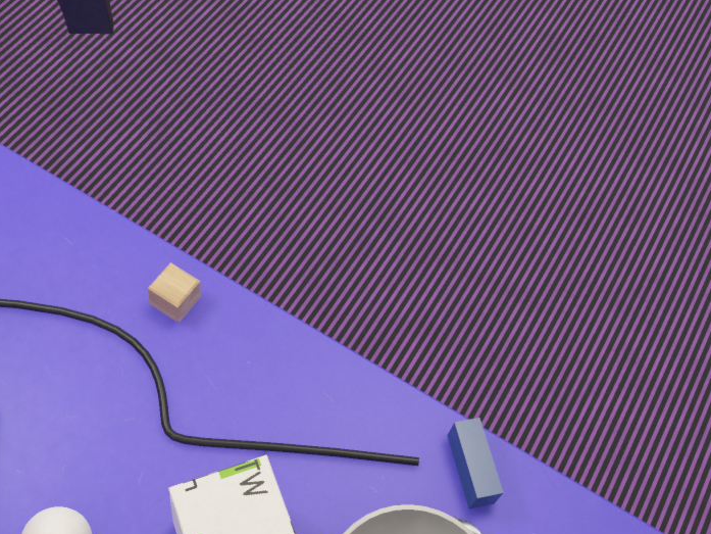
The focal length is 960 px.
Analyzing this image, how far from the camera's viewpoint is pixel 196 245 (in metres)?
1.795

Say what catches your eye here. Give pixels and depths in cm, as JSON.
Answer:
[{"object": "block", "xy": [474, 463], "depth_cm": 64.1}, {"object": "cube", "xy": [174, 292], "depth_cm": 67.6}]

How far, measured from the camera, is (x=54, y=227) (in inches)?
28.40

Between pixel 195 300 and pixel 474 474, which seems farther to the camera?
pixel 195 300

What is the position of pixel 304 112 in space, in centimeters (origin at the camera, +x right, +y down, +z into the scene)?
(-10.6, -32.1, 199.0)

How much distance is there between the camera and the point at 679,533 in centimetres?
162.7

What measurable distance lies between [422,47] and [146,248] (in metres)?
1.515

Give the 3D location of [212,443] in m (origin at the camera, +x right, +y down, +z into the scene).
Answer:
(-0.096, 0.119, 0.645)

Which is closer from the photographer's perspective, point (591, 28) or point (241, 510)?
point (241, 510)

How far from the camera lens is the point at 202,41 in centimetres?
205.5

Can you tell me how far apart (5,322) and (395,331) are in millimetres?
1128

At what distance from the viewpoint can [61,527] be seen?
22.43 inches

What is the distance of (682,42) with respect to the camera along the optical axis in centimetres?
224.0

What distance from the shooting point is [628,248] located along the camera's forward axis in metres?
1.917

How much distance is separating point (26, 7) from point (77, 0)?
1706 millimetres

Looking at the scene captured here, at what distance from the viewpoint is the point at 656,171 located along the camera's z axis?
2030 millimetres

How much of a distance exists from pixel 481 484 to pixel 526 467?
52 mm
